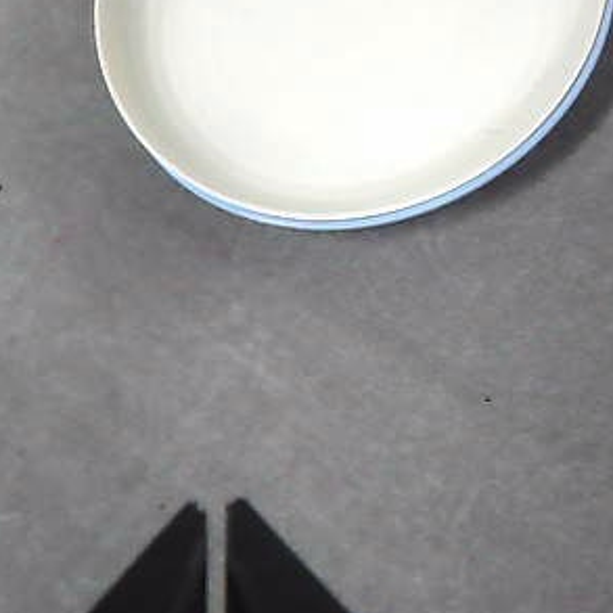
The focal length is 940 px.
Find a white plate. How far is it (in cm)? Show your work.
Location: (354, 1)
Endpoints: (95, 17), (607, 17)
Size in pixels = 607 − 95 = 512 px
Real size ≈ 20.2 cm
Depth = focal length × real size / size in pixels = 940 × 20.2 / 512 = 37.1 cm
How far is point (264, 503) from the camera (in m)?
0.349
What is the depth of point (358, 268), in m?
0.368
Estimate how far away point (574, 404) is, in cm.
32.8
